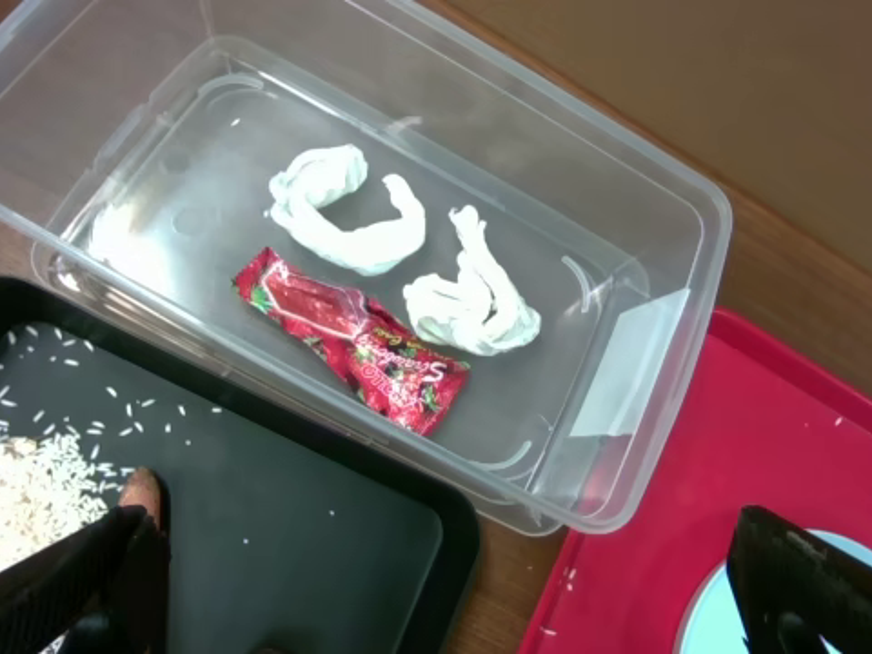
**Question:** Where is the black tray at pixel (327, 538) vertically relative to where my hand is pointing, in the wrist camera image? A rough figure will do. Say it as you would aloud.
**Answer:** down by sixteen centimetres

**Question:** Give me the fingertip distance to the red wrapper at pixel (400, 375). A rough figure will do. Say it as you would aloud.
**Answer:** twenty-three centimetres

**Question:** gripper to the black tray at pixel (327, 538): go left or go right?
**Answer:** left

